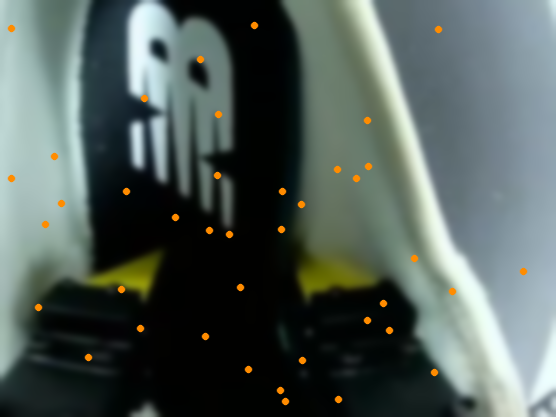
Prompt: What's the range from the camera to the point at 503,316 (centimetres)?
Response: 17.1

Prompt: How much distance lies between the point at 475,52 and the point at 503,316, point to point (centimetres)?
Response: 13.5

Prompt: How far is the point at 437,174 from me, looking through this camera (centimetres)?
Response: 14.3

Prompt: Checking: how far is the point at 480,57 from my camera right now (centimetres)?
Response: 13.4

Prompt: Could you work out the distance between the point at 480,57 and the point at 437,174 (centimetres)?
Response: 5.3

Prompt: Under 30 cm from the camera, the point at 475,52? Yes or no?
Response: yes

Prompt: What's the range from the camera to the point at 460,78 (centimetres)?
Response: 13.5

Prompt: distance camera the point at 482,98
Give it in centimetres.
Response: 13.8

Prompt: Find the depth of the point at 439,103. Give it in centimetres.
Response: 13.6

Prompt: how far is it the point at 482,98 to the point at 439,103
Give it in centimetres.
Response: 2.3

